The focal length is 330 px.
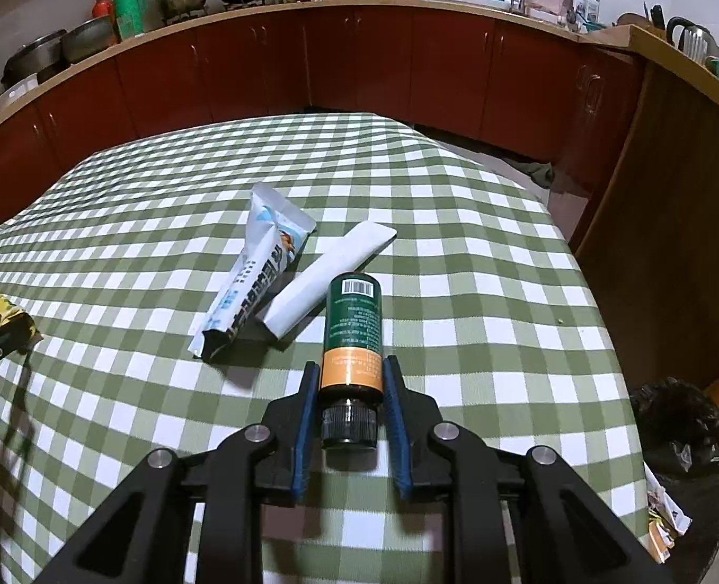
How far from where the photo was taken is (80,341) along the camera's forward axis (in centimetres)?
14.2

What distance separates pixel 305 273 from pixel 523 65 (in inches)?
60.69

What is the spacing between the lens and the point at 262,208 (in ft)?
0.530

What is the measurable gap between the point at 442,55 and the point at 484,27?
0.266 meters

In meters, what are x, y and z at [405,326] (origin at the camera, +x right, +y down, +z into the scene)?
(0.021, 0.016, 0.148)

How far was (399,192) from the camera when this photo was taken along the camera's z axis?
21.9 cm

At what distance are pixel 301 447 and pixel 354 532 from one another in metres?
0.050

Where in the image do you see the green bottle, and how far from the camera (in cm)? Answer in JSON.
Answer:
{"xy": [352, 329], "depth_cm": 11.9}

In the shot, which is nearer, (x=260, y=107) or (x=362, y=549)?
(x=362, y=549)

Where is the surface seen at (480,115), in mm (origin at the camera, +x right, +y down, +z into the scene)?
(603, -867, 1355)

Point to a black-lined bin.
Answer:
(679, 427)

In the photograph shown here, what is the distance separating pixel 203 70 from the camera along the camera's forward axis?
1045 millimetres

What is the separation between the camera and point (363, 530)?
0.092 m

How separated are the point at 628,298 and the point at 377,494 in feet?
2.099

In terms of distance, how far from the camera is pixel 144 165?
317mm

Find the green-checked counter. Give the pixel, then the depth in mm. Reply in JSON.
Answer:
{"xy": [478, 316], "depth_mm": 146}

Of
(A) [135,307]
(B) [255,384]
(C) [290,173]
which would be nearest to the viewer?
(B) [255,384]

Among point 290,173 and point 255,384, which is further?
point 290,173

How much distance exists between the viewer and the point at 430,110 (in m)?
1.475

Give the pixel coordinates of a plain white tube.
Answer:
(327, 279)

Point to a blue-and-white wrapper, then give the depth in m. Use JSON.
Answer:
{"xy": [253, 273], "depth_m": 0.131}

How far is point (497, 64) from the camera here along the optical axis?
1113 millimetres
